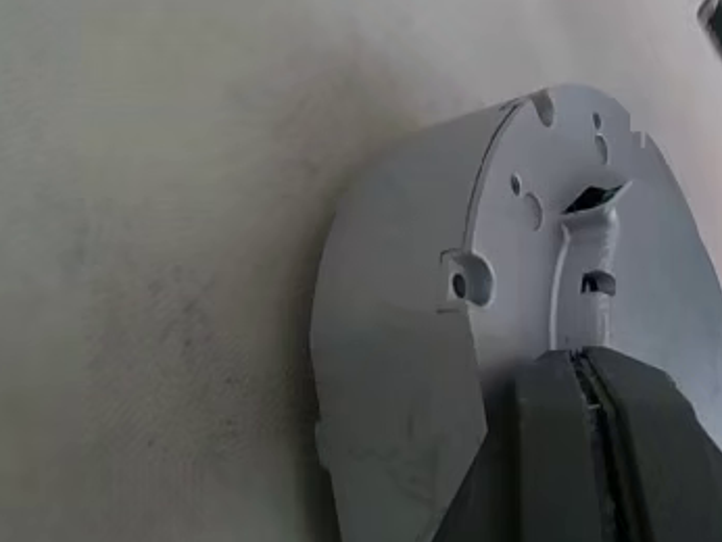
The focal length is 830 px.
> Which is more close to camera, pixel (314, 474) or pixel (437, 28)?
Pixel (314, 474)
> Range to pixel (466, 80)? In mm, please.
165 mm
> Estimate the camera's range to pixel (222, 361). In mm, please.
102 mm
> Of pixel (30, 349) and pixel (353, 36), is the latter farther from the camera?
Yes
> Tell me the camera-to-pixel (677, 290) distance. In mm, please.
140 mm
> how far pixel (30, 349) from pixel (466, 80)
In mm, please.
107 mm
